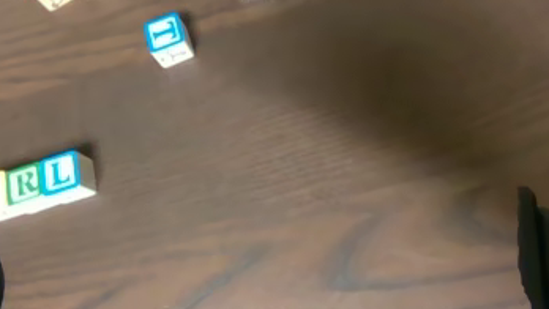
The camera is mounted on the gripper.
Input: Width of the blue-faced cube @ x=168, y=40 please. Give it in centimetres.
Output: It measures about 3.3 cm.
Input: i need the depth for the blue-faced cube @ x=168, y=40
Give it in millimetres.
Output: Around 416 mm.
